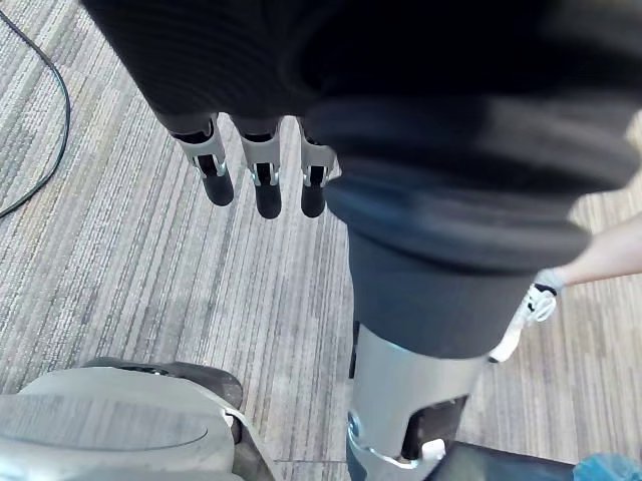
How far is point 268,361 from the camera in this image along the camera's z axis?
417mm

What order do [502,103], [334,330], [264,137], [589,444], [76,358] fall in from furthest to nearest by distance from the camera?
[589,444]
[334,330]
[76,358]
[264,137]
[502,103]

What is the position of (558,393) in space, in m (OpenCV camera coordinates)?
(0.535, 0.332, 0.705)

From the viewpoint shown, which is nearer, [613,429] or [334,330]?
[334,330]

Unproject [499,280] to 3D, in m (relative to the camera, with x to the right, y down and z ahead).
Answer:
(0.034, 0.006, 0.060)

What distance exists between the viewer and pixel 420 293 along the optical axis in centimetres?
6.3

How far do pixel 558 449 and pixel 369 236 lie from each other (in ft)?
2.936

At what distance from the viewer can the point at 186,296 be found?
1.285 ft

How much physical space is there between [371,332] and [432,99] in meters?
0.049

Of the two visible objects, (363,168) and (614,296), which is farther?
(614,296)

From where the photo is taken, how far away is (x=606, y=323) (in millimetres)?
881

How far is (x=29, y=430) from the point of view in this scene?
0.160m

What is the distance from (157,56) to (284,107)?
28 millimetres

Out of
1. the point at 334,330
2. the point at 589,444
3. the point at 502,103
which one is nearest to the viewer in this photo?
the point at 502,103

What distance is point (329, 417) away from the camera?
438 millimetres

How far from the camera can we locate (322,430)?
43.0 cm

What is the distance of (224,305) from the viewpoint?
1.344 feet

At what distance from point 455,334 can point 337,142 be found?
4.8 cm

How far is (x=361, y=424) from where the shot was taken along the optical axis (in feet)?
0.274

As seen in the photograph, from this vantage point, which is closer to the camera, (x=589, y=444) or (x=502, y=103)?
(x=502, y=103)

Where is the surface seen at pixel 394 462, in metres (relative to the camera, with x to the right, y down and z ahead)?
(0.019, 0.060, 0.086)

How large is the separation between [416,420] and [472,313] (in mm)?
34

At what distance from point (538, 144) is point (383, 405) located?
65 millimetres
